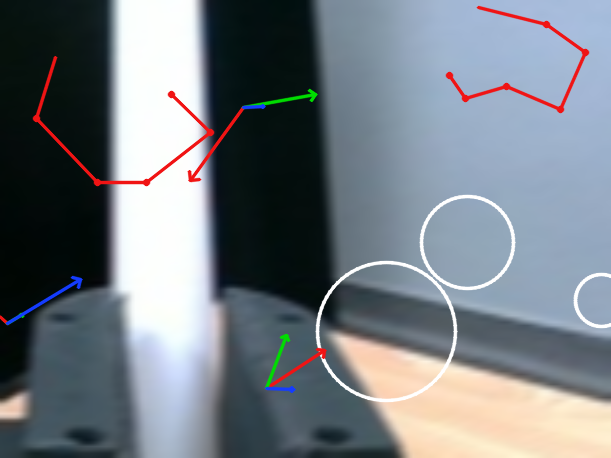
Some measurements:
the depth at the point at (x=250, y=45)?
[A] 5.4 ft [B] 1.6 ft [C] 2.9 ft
[A]
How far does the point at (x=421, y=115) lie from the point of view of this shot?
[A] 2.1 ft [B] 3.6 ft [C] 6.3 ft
[C]
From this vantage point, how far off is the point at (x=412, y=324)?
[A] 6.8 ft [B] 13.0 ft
[A]
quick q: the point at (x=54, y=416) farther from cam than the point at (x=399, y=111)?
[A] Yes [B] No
[B]
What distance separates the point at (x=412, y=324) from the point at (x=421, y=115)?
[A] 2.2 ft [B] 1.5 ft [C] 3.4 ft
[B]
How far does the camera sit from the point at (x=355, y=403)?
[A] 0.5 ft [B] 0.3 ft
[B]
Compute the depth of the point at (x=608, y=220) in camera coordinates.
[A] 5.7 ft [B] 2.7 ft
[A]
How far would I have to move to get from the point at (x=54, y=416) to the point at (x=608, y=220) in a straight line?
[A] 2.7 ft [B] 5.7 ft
[B]
